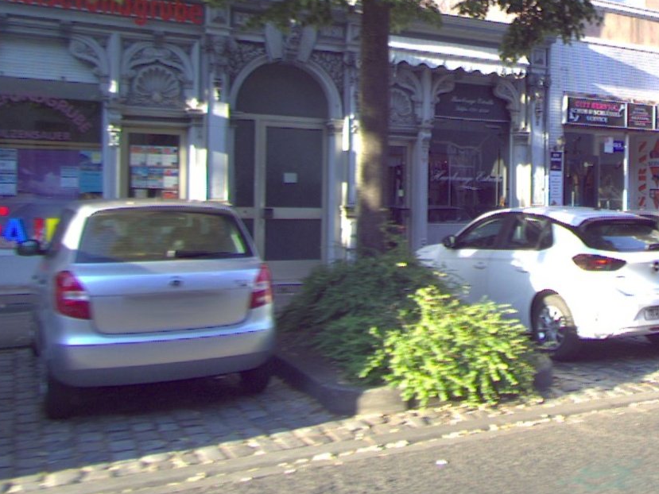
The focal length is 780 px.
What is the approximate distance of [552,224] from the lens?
24.9 feet

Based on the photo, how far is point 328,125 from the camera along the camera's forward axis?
1284cm

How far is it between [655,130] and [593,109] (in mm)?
2158

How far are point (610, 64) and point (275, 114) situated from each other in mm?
6774

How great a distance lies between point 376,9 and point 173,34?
5363 mm

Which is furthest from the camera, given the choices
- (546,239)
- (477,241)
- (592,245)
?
(477,241)

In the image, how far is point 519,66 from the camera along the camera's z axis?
13715mm

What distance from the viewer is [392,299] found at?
6.81 meters

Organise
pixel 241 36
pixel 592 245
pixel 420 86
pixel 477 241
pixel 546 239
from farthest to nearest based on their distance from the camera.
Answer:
1. pixel 420 86
2. pixel 241 36
3. pixel 477 241
4. pixel 546 239
5. pixel 592 245

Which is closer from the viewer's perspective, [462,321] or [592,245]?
[462,321]

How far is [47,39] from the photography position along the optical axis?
11588 millimetres

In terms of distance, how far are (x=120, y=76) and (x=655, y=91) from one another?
33.4 feet

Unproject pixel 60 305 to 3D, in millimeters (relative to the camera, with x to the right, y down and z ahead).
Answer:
(-1742, 358, 5681)

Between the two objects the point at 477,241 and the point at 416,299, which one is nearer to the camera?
the point at 416,299

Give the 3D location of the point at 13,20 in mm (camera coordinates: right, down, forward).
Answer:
(-4114, -2927, 11236)

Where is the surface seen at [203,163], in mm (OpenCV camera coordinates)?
(-1792, -1196, 12010)

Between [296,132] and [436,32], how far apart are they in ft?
9.69

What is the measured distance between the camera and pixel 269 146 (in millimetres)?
12788

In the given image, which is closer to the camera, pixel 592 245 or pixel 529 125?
pixel 592 245

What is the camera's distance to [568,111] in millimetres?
14240

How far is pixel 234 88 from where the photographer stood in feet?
41.0

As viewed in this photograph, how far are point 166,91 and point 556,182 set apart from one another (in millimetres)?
7094

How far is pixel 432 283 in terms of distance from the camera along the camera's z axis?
7110 millimetres
